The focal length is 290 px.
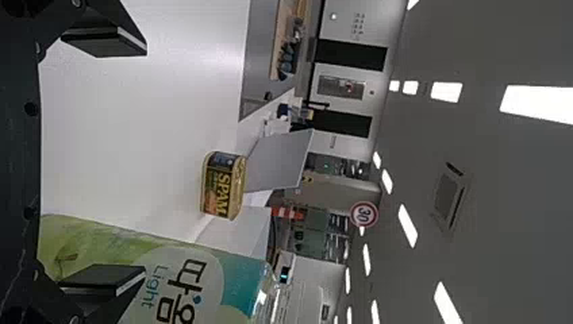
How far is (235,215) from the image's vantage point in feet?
1.527

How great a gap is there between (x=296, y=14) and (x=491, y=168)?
12.620 ft

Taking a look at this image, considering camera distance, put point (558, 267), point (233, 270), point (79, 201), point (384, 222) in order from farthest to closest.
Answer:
point (384, 222), point (558, 267), point (79, 201), point (233, 270)

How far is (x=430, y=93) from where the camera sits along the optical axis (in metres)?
5.442

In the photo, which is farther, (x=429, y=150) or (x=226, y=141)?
(x=429, y=150)

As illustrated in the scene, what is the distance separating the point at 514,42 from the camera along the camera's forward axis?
320.1cm

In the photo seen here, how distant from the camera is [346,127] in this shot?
9.885 meters

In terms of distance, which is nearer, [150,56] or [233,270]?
[233,270]

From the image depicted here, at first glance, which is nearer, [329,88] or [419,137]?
[419,137]

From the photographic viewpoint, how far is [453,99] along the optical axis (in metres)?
4.434

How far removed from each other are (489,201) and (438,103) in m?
2.420

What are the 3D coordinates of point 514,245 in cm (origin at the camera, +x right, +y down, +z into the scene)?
(206.4, 76.6, 262.9)

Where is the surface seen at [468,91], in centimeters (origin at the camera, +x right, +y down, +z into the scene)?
(250.5, -96.7, 400.7)

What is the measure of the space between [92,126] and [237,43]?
311mm

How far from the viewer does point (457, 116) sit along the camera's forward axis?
419.4 centimetres

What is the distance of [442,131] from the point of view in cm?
461.5

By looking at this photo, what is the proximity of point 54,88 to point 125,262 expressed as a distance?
0.115 m

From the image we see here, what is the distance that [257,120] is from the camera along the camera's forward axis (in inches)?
45.78

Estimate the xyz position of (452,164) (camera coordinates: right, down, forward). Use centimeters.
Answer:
(231.6, 4.3, 407.8)

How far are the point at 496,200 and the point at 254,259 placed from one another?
3572 mm

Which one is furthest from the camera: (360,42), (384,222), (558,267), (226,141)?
(360,42)

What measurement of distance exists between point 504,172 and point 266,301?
354.9cm

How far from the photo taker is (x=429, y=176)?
4815 mm
